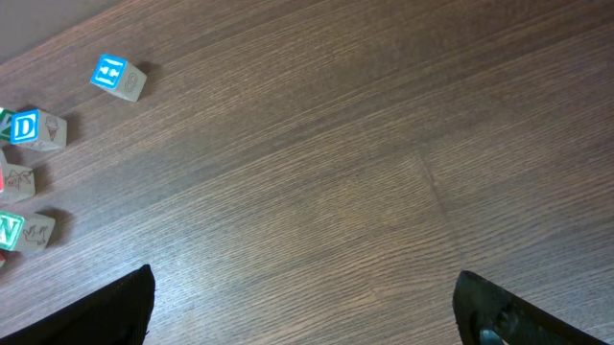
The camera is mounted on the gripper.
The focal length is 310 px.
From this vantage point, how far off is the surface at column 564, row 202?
0.237 metres.
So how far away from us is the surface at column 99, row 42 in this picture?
0.335 metres.
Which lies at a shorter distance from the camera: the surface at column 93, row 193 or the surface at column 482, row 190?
The surface at column 482, row 190.
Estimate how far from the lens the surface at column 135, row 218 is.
0.288 metres.
